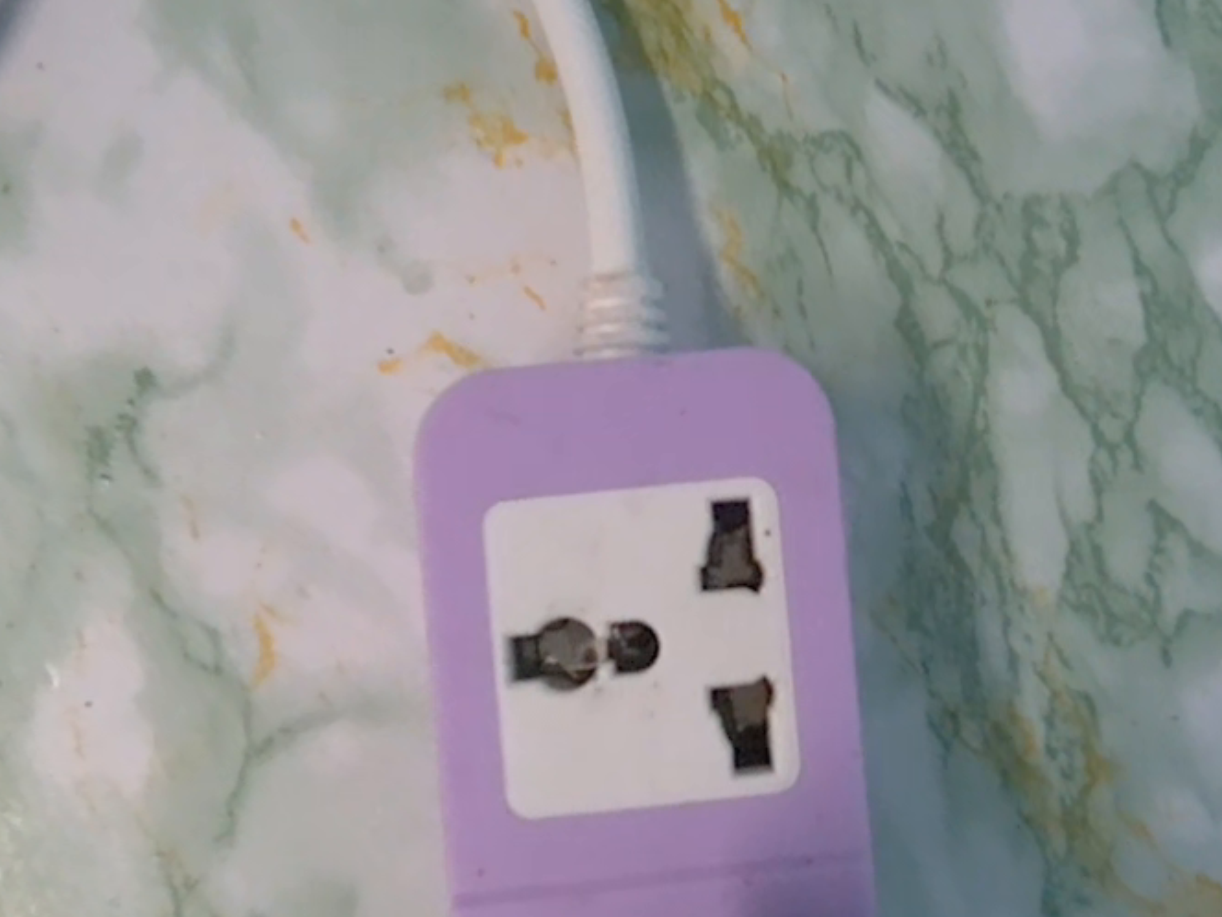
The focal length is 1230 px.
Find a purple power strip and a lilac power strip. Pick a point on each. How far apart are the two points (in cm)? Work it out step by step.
Purple power strip: pixel (576, 888), depth: about 13.4 cm
Lilac power strip: pixel (637, 580), depth: about 13.5 cm
Gap across the image: about 3.2 cm
Depth gap = 13.5 - 13.4 = 0.1 cm
Distance = sqrt(gap across the image^2 + depth gap^2) = sqrt(3.2^2 + 0.1^2) = 3.2 cm
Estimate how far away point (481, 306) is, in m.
0.17
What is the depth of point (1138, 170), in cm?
16.9
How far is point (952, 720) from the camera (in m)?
0.17
